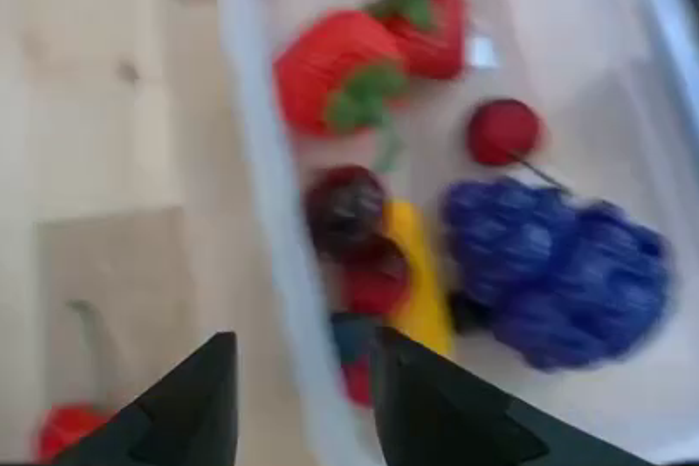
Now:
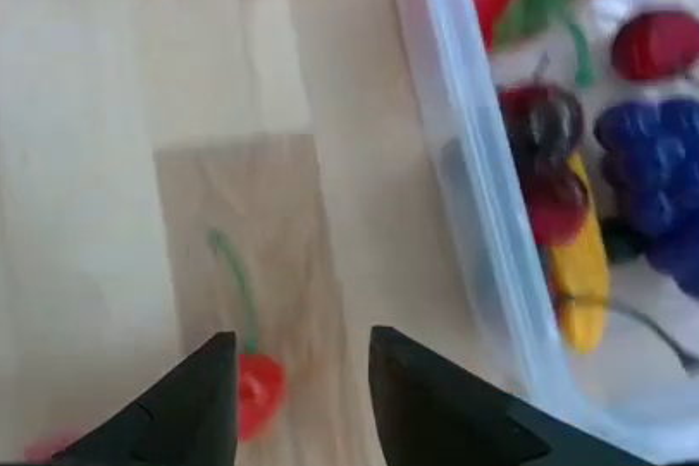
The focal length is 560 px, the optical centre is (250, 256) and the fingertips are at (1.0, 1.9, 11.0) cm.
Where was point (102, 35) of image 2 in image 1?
out of view
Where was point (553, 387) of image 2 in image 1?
[345, 461]
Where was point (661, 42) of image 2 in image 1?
[499, 130]
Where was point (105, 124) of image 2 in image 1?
out of view
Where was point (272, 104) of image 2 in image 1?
[149, 183]
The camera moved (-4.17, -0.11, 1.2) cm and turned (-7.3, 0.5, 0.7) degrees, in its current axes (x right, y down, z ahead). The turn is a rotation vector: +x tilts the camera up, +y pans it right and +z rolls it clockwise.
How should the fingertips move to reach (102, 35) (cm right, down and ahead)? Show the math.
Match in image 1: out of view, so can't triangulate
Depth ≈ 16.0 cm
Right of the camera = (x - centre x) · depth / focal length = (102 - 250) · 16.0 / 560 = -4.2 cm
Down from the camera = (y - centre y) · depth / focal length = (35 - 256) · 16.0 / 560 = -6.3 cm
From the fingertips = (right, down, depth) - fingertips = (-4.2, -6.3, 16.0) - (1.0, 1.9, 11.0) = (-5.2, -8.2, 5.0) cm
Would closing now pinch that exact spot? no
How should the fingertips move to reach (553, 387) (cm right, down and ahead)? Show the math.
Match in image 1: (345, 461)
Lens distortion: small
Corrected for the turn = (345, 461) rotated by (7.3, -0.5, -0.7) degrees = (339, 382)
Shift in x = 339 - 553 = -214 px
Pixels from centre = 339 - 250 = 89 px
Depth = (focal length · move right - pixels from centre · move ahead) / shift = (560 · (-4.17) - 89 · 1.2) / (-214) = (-2335.2 - 106.8) / (-214) = -2442 / (-214) = 11.4 cm
Right of the camera = (x - centre x) · depth / focal length = (553 - 250) · 11.4 / 560 = 6.2 cm
Down from the camera = (y - centre y) · depth / focal length = (387 - 256) · 11.4 / 560 = 2.7 cm
From the fingertips = (right, down, depth) - fingertips = (6.2, 2.7, 11.4) - (1.0, 1.9, 11.0) = (5.2, 0.8, 0.4) cm
Would closing now pinch that exact spot? no
